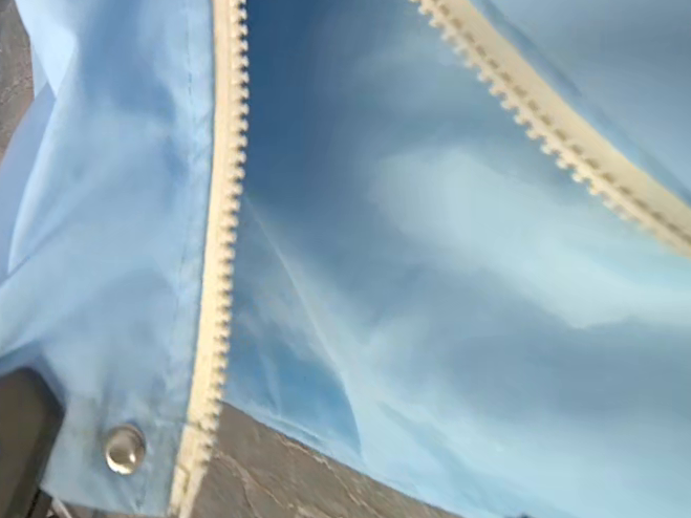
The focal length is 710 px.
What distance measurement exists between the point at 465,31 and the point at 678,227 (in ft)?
0.149

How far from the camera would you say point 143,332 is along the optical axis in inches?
6.30

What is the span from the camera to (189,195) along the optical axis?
153mm

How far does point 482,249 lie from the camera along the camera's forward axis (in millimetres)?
180

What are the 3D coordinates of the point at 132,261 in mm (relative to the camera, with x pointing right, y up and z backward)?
(-49, 0, -158)

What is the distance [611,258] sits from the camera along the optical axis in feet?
0.523

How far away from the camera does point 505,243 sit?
0.175 m

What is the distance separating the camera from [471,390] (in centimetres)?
18.3

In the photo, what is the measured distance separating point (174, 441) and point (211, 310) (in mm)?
30

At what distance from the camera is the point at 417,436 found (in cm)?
19.9

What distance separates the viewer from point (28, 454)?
16.0cm

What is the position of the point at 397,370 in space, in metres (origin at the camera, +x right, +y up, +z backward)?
(0.012, -0.026, -0.198)

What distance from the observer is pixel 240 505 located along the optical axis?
11.89 inches

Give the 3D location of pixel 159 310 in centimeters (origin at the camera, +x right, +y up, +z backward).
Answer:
(-4.3, -1.1, -15.9)
